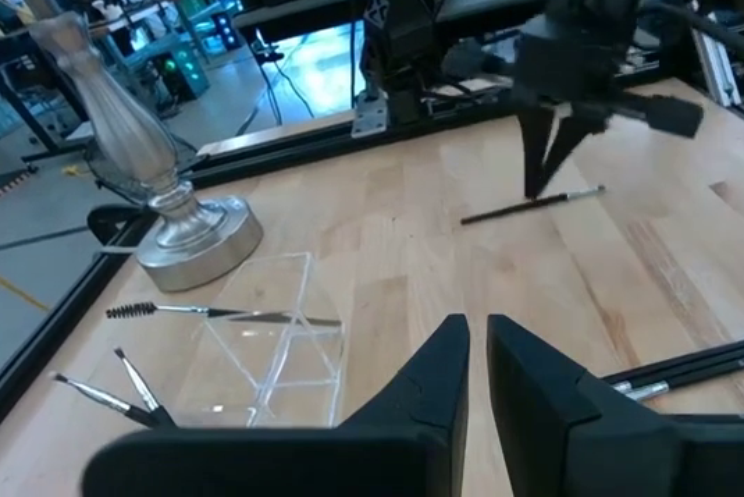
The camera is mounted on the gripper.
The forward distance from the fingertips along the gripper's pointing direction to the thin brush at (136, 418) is 0.09 meters.
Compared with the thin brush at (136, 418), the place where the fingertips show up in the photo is higher.
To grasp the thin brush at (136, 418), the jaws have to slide left.
